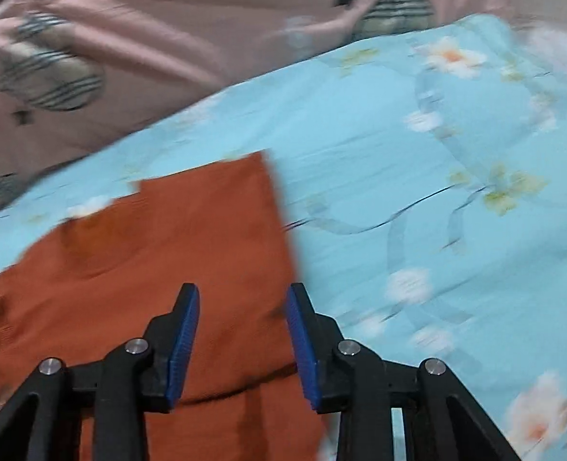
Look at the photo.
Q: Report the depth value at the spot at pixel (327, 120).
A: 30.7 cm
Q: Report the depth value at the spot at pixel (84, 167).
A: 41.2 cm
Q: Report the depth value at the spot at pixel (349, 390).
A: 6.8 cm
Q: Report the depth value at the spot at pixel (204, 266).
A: 23.8 cm
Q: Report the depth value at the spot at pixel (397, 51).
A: 33.8 cm
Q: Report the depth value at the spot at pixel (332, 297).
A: 20.4 cm
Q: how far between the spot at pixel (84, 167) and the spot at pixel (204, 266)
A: 35.1 cm
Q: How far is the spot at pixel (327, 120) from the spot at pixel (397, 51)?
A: 17.7 cm
